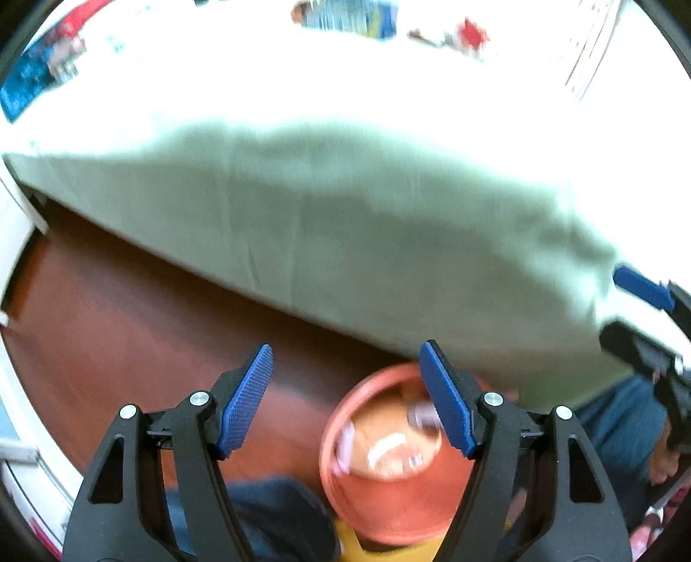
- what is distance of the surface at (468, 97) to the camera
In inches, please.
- 5 in or so.
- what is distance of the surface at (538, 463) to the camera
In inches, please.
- 2 in or so.
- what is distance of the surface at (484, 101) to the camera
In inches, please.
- 5 in or so.
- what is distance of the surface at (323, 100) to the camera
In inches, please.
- 5 in or so.
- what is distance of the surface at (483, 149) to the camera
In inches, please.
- 4 in or so.
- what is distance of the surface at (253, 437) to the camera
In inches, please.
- 18 in or so.
